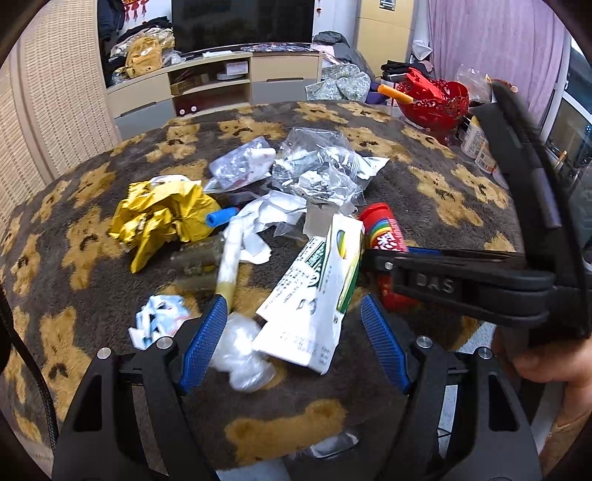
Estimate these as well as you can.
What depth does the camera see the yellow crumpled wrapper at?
16.3 cm
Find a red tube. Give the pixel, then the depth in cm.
x=383, y=231, 18.0 cm
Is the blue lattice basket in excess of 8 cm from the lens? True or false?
Can't see any blue lattice basket
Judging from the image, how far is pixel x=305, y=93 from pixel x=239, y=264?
157.6 cm
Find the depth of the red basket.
38.5 cm
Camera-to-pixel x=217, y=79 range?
120.4 cm
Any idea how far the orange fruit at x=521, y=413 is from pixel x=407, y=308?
Orange fruit not found
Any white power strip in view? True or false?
False
